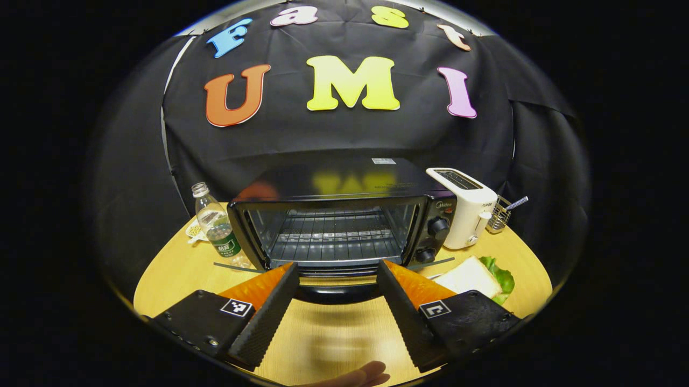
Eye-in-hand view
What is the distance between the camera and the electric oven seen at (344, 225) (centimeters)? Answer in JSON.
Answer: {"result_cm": 37.3}
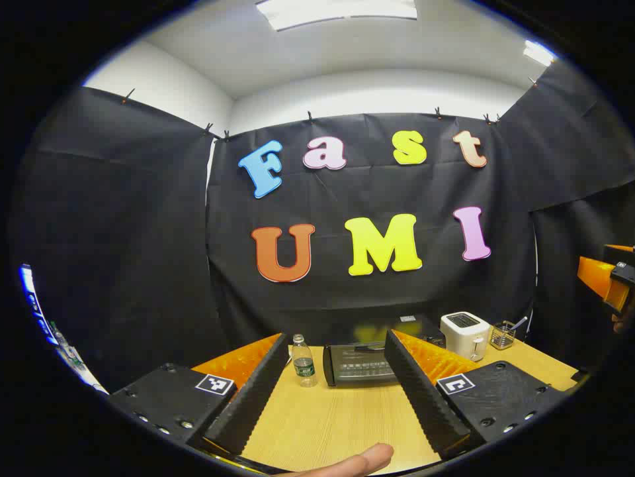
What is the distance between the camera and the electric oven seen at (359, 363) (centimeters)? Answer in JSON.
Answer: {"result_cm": 46.7}
